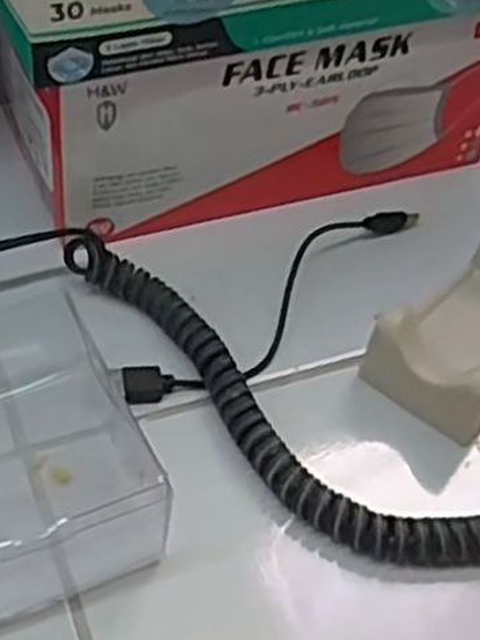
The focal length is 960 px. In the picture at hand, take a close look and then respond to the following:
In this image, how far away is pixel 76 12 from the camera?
296mm

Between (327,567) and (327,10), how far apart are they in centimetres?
19.0

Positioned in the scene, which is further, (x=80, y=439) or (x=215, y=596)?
(x=80, y=439)

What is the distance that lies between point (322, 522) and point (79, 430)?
88mm

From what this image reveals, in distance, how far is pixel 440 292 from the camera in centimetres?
38.8

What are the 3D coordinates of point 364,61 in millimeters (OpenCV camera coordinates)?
(47, -99, 372)

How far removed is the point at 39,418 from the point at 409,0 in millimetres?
202

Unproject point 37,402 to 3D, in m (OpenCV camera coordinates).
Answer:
(-0.072, 0.029, 0.336)

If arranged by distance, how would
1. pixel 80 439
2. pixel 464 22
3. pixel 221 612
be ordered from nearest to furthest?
pixel 221 612 < pixel 80 439 < pixel 464 22

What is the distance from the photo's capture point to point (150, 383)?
342mm

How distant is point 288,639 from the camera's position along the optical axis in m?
0.29

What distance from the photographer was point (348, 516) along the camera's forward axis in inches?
12.16

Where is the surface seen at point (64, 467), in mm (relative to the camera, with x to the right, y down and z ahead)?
(-59, 49, 320)

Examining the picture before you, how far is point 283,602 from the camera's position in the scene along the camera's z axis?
296mm

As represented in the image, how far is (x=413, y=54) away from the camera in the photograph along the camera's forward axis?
1.244ft

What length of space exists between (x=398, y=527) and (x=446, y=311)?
4.15 inches

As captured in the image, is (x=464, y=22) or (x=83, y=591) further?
(x=464, y=22)

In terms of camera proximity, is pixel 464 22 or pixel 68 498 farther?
pixel 464 22

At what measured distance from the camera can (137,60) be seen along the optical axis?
0.32 m

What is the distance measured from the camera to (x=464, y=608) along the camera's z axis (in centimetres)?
30.2

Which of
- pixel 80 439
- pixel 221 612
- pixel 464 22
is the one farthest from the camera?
pixel 464 22

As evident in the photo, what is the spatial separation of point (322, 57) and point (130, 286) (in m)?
0.11

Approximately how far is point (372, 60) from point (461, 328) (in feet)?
0.36
